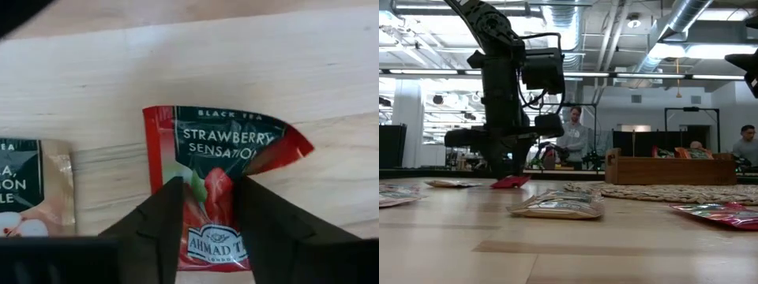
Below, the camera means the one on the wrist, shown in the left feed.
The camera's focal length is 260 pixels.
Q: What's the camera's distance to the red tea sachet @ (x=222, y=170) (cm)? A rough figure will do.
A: Approx. 10 centimeters.
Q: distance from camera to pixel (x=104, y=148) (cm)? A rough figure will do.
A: Approx. 10 centimeters.
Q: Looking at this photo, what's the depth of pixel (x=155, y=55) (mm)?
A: Approx. 95 millimeters.
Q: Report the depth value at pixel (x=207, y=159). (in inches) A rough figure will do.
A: Approx. 4 inches.
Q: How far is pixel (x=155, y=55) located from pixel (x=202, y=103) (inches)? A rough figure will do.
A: Approx. 1 inch.
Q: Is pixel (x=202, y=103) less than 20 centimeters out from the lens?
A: Yes.
